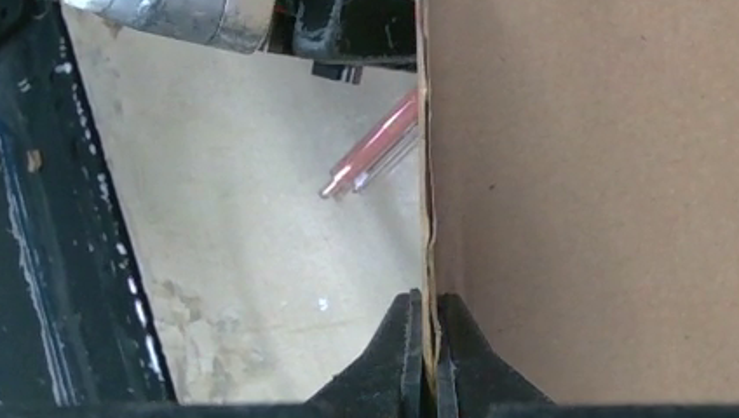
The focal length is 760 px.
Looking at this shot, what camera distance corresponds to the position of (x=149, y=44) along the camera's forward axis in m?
0.406

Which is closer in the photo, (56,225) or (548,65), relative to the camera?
(548,65)

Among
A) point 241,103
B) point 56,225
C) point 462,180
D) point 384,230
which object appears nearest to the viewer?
point 462,180

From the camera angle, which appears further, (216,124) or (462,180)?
(216,124)

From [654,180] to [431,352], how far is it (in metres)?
0.080

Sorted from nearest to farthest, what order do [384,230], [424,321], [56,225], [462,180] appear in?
1. [424,321]
2. [462,180]
3. [384,230]
4. [56,225]

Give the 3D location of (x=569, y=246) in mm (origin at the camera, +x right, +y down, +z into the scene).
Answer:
(43, 8, 160)

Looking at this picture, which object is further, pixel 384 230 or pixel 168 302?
pixel 168 302

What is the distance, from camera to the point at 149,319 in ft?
1.298

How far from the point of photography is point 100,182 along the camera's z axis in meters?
0.417

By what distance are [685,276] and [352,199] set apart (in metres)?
0.193

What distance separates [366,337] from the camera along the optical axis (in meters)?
0.334

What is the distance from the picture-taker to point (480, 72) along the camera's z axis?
0.528 ft

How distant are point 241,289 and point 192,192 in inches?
2.24

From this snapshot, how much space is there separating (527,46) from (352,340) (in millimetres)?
202

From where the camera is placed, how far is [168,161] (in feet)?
1.298

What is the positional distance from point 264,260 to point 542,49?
0.741 ft

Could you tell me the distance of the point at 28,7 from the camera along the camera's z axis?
44.5cm

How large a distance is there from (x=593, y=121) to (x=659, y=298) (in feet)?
0.136

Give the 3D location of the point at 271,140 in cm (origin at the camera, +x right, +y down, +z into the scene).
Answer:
(-4.6, -3.3, 36.3)

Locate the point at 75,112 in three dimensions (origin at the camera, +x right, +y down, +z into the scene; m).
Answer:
(-0.160, -0.054, 0.429)

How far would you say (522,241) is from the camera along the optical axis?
158 mm

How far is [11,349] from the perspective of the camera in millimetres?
438
